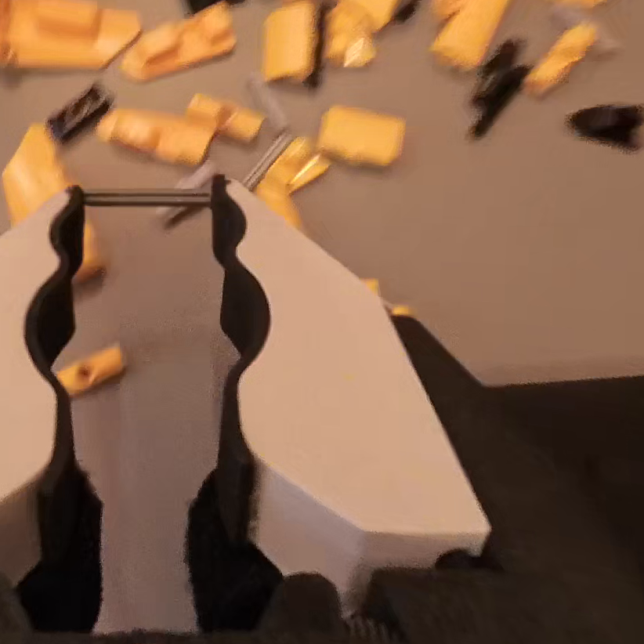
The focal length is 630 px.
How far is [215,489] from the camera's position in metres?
0.198

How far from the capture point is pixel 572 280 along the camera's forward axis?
229 mm

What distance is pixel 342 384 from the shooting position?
3.46 inches

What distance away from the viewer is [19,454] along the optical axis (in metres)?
0.069

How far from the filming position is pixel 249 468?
0.075m

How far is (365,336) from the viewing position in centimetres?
9.6
